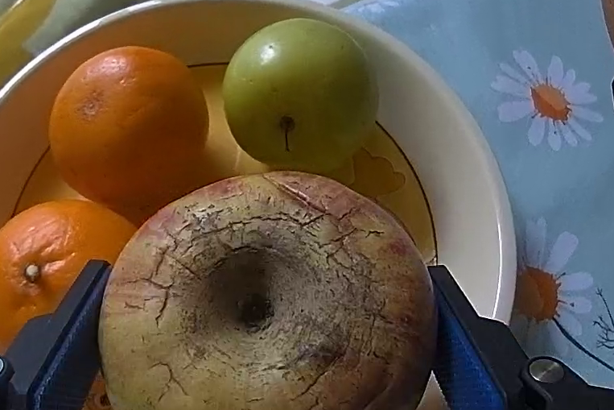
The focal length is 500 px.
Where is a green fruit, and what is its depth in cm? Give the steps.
Pixel: (301, 93)
Edges: (222, 85), (378, 103)
Apparent size = sqrt((378 - 222)^2 + (103 - 85)^2) = 157 px
Actual size: about 5.3 cm
Depth = focal length * actual size / apparent size = 500 * 5.3 / 157 = 16.9 cm
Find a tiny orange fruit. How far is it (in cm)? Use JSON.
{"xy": [41, 250], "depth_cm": 12.4}
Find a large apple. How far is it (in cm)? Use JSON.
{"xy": [269, 325], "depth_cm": 8.2}
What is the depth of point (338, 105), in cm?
15.9
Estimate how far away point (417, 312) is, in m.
0.084
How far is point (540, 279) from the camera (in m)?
0.169
